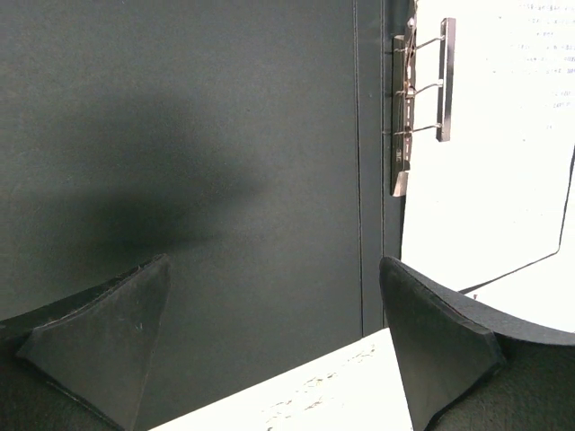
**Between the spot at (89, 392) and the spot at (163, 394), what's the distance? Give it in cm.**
approximately 13 cm

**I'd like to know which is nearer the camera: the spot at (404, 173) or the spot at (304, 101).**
the spot at (304, 101)

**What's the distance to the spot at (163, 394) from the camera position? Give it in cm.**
approximately 20 cm

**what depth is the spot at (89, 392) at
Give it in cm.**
approximately 9 cm

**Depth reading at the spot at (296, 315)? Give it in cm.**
approximately 23 cm

